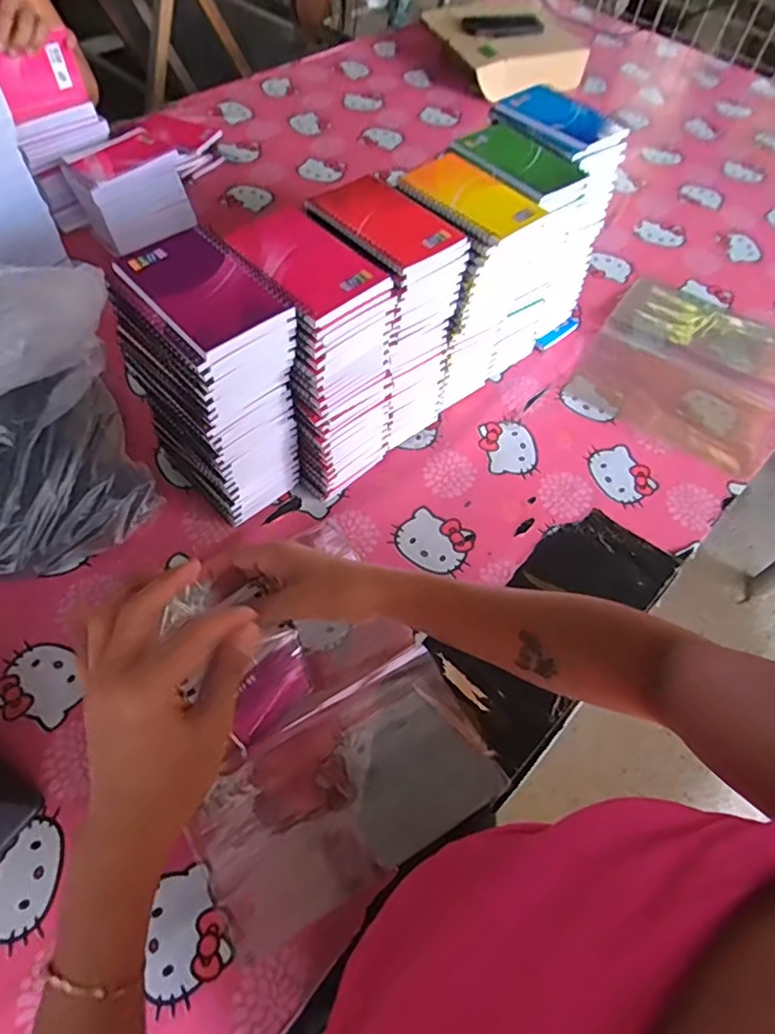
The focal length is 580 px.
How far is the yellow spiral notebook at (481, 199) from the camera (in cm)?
56.4
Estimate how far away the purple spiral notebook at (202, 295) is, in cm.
45.7
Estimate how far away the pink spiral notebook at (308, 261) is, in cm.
49.2
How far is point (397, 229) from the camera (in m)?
0.525
